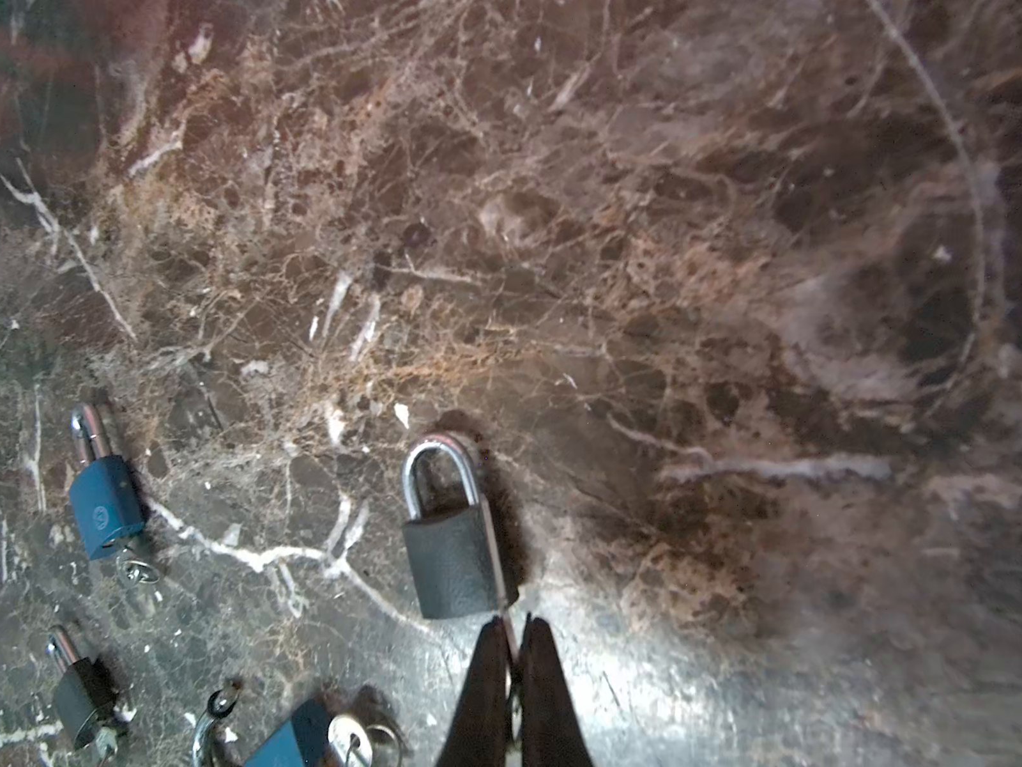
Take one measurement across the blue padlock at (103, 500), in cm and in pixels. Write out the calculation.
Physical span ≈ 8.2 cm
Opposite edges: (76, 405), (125, 573)
Span in the image = √((125 − 76)² + (573 − 405)²) = 175 px
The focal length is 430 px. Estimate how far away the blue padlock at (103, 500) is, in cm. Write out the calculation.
Depth = focal length × physical span / span in the image = 430 × 8.2 / 175 = 20.1 cm
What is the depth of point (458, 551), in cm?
12.4
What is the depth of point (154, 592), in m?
0.21
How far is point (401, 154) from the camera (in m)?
0.14
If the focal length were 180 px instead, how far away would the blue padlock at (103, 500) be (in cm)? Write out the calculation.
Depth = focal length × physical span / span in the image = 180 × 8.2 / 175 = 8.4 cm
